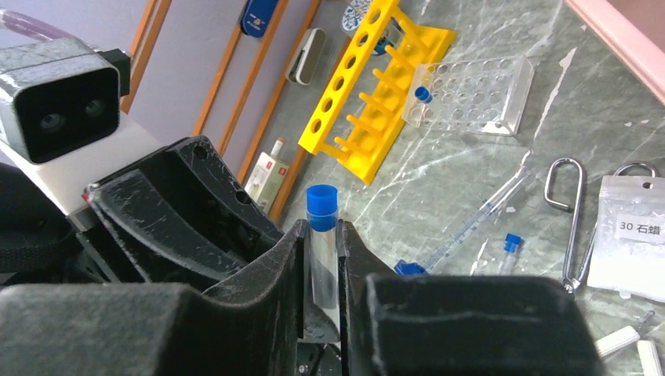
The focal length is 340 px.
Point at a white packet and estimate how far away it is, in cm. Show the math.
Location: (626, 269)
Edges: (626, 296), (628, 176)
Size in pixels = sqrt((628 - 626)^2 + (296 - 176)^2) = 120 px
True size ≈ 9.7 cm
Depth = focal length * true size / size in pixels = 340 * 9.7 / 120 = 27.5 cm
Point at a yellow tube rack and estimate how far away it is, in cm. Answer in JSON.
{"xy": [426, 43], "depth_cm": 46.4}
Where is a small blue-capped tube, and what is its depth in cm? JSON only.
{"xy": [423, 95], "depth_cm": 35.3}
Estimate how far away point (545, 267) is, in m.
0.313
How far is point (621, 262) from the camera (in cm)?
26.8
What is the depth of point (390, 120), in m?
0.478
